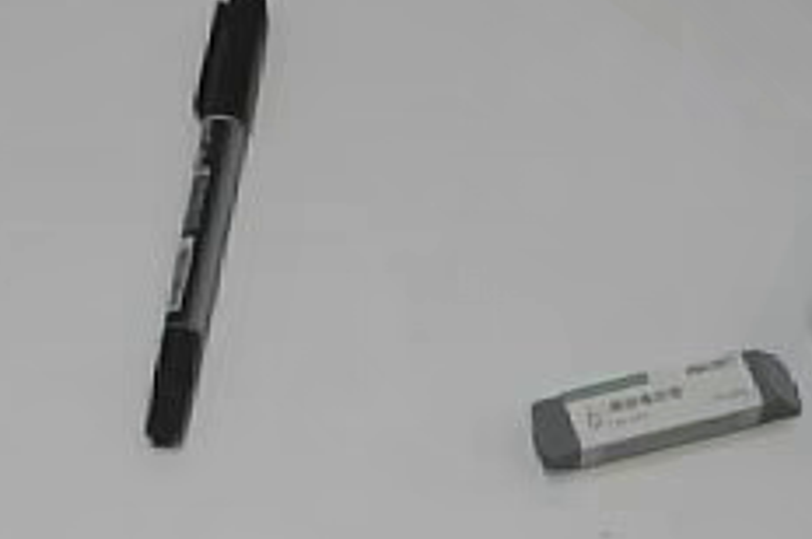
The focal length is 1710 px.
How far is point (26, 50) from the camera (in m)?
0.449
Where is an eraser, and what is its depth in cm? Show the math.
Pixel: (635, 414)
Endpoints: (538, 439), (789, 376)
Span in the image = √((789 - 538)² + (439 - 376)²) = 259 px
Physical span ≈ 6.1 cm
Depth = focal length · physical span / span in the image = 1710 · 6.1 / 259 = 40.3 cm
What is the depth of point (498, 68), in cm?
45.5
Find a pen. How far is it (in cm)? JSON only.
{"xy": [236, 36], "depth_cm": 44.0}
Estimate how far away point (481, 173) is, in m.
0.436
